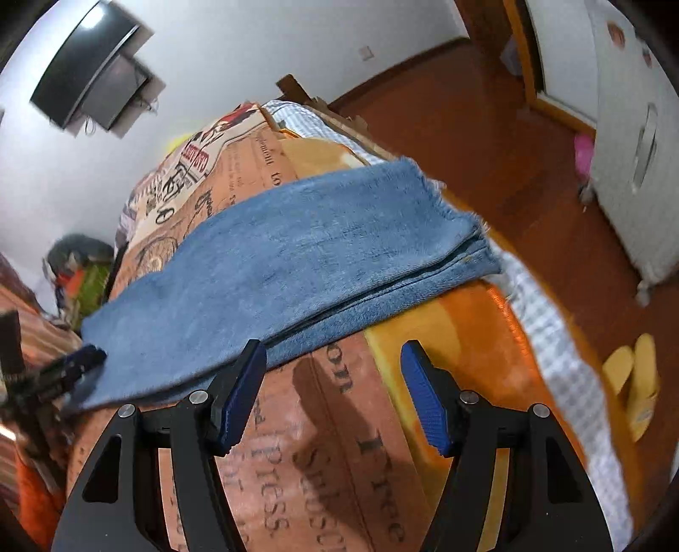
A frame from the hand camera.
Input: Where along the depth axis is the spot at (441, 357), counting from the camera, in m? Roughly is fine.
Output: 0.12 m
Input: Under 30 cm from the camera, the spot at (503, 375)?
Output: yes
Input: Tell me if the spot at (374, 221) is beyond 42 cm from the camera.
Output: no
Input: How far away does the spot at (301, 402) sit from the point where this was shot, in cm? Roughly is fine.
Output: 13 cm
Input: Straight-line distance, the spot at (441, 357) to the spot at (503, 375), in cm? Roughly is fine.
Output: 4 cm
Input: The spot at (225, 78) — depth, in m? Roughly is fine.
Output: 1.04 m
